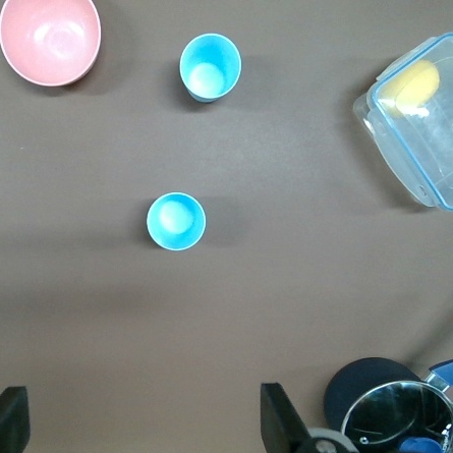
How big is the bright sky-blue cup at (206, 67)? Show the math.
Real span: about 8.1 cm
Edges: (182, 80), (238, 52)
Span in the image = sqrt((238 - 182)^2 + (80 - 52)^2) = 63 px
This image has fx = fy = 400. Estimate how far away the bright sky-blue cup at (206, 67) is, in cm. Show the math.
Depth = focal length * real span / span in the image = 400 * 8.1 / 63 = 51.4 cm
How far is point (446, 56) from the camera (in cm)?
49.9
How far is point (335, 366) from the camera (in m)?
0.632
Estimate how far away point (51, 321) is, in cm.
62.9
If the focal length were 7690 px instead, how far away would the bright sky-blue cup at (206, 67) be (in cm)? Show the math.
Depth = focal length * real span / span in the image = 7690 * 8.1 / 63 = 988.7 cm
